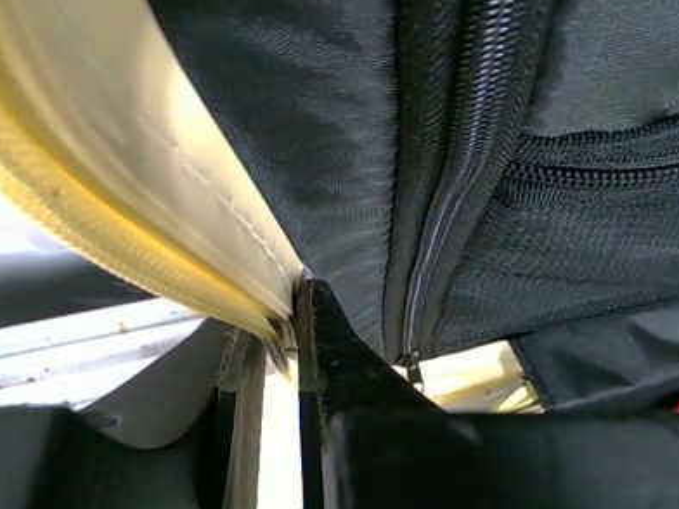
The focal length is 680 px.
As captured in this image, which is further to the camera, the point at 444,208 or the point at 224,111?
the point at 444,208

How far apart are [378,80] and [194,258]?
43 millimetres

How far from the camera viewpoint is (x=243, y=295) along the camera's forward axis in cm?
11.2

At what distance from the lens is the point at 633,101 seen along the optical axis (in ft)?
0.426

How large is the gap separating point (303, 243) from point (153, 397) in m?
0.076

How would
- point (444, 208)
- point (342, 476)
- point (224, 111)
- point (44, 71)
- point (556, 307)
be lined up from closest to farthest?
point (342, 476)
point (44, 71)
point (224, 111)
point (444, 208)
point (556, 307)

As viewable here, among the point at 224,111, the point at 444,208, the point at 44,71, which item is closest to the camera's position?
the point at 44,71

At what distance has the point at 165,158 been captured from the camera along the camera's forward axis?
94mm

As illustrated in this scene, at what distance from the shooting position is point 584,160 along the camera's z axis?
148 millimetres

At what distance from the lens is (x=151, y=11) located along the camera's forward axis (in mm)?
88

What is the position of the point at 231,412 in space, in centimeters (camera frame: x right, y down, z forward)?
(-1.2, 1.8, 7.8)

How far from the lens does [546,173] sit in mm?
152

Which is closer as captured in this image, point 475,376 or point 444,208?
point 444,208

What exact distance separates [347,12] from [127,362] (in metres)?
0.360

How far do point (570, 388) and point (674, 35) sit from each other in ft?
0.758

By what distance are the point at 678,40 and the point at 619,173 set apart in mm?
48

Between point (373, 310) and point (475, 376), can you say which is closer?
point (373, 310)

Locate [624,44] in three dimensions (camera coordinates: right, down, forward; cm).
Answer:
(4.7, -3.5, 11.1)

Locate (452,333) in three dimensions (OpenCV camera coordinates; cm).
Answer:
(4.7, 3.2, 28.6)

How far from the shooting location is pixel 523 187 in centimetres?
15.7

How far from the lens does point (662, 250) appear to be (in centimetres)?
22.4

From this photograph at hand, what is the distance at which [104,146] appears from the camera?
0.258 feet

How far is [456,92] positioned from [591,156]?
0.048 m
